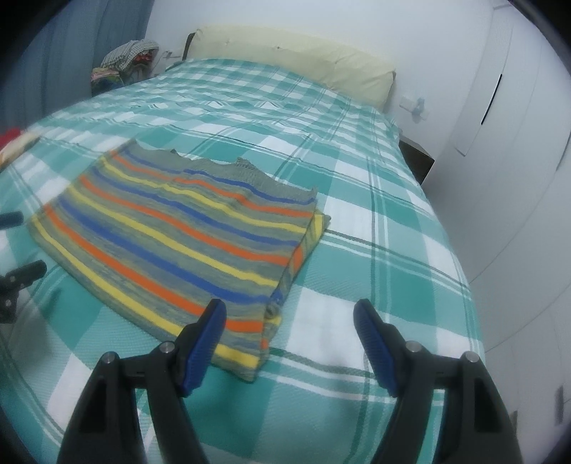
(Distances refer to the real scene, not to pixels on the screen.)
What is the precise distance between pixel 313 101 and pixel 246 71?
54.9 centimetres

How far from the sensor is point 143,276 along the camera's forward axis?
0.169 meters

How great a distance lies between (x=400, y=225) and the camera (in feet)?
1.066

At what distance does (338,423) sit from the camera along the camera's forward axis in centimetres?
12.8

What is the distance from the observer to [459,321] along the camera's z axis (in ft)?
0.714

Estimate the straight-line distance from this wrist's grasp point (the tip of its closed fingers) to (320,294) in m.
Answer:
0.094

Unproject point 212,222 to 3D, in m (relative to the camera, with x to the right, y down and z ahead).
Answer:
(-0.085, -0.026, 0.238)

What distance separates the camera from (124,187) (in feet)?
0.817

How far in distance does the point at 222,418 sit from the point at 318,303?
5.38 inches

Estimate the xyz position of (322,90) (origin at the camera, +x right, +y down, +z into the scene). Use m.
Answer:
(0.215, -0.956, 1.102)

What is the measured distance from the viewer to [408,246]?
292 mm

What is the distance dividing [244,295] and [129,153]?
353 mm

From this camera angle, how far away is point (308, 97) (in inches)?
41.13

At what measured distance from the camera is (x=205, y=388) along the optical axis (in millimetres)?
130

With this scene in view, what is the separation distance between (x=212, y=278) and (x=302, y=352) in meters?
0.103

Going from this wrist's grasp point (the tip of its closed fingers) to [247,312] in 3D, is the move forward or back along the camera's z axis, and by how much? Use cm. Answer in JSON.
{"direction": "forward", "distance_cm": 4.7}

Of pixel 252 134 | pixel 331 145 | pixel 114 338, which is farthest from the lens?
pixel 331 145

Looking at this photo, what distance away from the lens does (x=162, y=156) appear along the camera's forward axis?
1.032ft

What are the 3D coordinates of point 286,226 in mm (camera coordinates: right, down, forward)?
(-1, -23, 256)

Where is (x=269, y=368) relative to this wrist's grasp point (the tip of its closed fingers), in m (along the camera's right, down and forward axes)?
(-0.016, 0.059, 0.025)

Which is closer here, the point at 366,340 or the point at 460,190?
the point at 366,340

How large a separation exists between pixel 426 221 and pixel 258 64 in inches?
58.68

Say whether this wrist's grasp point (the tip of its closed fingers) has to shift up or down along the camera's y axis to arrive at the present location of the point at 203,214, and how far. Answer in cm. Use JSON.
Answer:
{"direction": "up", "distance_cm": 7.3}

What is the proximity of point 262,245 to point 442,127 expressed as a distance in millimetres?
1909

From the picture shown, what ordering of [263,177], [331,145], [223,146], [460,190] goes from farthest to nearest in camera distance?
1. [460,190]
2. [331,145]
3. [223,146]
4. [263,177]

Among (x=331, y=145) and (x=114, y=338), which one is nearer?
(x=114, y=338)

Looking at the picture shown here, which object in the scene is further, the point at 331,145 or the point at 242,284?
the point at 331,145
